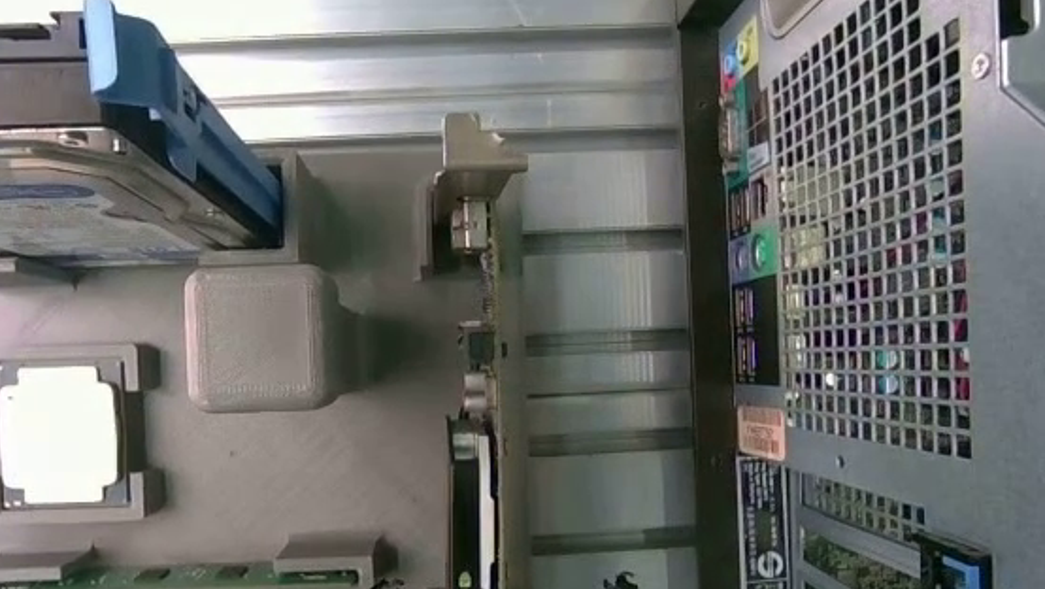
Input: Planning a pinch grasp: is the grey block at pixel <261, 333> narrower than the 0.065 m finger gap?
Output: Yes.
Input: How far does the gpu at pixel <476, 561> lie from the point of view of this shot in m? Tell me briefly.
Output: About 0.214 m.
